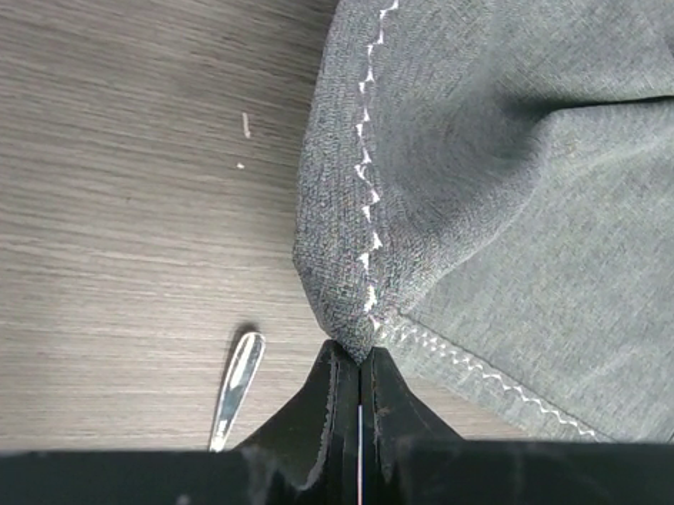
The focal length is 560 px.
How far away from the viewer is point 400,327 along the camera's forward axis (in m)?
0.302

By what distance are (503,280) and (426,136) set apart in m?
0.103

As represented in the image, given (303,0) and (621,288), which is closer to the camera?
(303,0)

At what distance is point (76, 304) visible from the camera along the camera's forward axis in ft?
0.816

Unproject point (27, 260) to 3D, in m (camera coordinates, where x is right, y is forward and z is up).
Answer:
(-0.127, 0.238, -0.003)

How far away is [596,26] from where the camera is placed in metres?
0.288

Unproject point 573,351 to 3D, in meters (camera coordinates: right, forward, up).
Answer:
(0.156, 0.358, -0.065)

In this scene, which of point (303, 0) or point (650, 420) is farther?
point (650, 420)

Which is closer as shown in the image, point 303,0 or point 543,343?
point 303,0

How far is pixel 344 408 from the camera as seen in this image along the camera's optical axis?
94 mm

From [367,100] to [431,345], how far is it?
14.5cm

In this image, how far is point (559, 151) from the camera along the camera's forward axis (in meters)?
0.300

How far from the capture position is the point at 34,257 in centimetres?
23.8

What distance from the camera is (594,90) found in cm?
29.6

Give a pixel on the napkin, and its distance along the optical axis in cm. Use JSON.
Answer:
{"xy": [554, 151], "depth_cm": 29.9}

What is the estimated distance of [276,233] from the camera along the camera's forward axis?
27.1 centimetres

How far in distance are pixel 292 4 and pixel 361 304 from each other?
0.527ft

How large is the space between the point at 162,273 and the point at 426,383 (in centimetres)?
16.3
